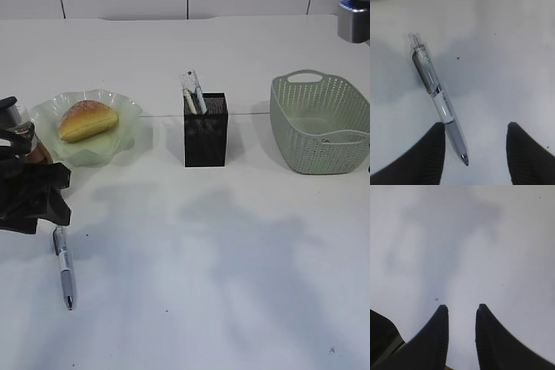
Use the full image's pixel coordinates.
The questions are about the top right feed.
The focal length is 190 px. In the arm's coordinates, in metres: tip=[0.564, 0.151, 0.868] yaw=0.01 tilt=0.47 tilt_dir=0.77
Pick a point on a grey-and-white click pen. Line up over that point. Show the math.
Grey-and-white click pen: pixel (439, 102)
Spot straight below the gripper: (448, 112)
Offset right in the image ≈ -0.009 m
Offset up in the image ≈ 0.011 m
Image right, in the arm's axes = (cos(yaw), sin(yaw)) = (cos(0.01), sin(0.01)) = (1.000, 0.010)
Image up, in the arm's axes = (-sin(yaw), cos(yaw)) = (-0.010, 1.000)
Move = offset right × image right + offset up × image up = -0.009 × (1.000, 0.010) + 0.011 × (-0.010, 1.000) = (-0.009, 0.011) m
Goal = tip + move = (0.564, 0.151) + (-0.009, 0.011) = (0.555, 0.162) m
Length of the move = √((-0.009)² + 0.011²) = 0.014 m
Already lined up (within 0.02 m)? 0.014 < 0.02, so yes
